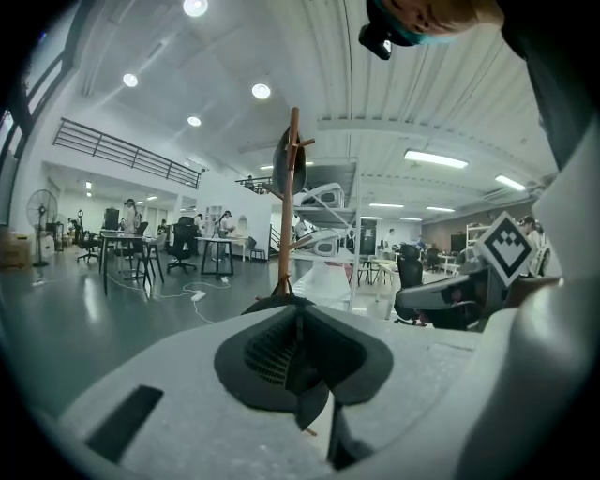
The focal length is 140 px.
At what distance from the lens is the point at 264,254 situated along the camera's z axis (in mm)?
4508

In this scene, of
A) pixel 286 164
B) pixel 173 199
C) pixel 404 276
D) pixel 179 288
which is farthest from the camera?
pixel 173 199

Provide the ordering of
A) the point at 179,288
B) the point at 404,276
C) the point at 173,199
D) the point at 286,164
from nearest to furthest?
the point at 286,164 → the point at 404,276 → the point at 179,288 → the point at 173,199

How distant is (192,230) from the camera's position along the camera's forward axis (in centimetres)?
246.6

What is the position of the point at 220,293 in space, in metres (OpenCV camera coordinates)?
(-1.171, 0.850, 1.838)

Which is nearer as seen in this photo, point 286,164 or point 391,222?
point 286,164

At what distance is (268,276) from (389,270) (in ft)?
7.868

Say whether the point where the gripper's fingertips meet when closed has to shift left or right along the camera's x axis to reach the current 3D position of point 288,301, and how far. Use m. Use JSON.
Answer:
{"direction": "left", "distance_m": 0.044}

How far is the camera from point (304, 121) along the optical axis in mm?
1586

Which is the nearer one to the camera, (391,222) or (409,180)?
(409,180)

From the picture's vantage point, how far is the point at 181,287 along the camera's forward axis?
1770 mm

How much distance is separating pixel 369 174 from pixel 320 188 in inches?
118.05

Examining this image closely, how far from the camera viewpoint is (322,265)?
2969 mm

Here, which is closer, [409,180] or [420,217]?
[409,180]

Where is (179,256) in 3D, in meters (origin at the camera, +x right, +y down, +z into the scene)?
(-2.438, 0.406, 2.332)

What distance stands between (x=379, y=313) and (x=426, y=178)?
145.84 inches

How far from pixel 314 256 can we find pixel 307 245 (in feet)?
0.440

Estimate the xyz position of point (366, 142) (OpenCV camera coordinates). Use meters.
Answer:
(1.207, -1.721, 2.186)

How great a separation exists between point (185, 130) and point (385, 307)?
8098 mm

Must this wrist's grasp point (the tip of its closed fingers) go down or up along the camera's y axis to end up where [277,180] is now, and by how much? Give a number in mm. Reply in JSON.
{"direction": "up", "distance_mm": 252}

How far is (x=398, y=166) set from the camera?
271.4cm

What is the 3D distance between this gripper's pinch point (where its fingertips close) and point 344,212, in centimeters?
118.4

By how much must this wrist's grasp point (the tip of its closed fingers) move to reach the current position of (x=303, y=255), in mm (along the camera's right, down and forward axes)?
(17, 112, 1104)

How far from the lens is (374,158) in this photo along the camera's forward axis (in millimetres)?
2644

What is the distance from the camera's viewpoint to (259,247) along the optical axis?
14.882 feet

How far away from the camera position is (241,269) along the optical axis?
3306 mm

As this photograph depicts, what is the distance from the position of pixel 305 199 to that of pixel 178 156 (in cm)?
636.0
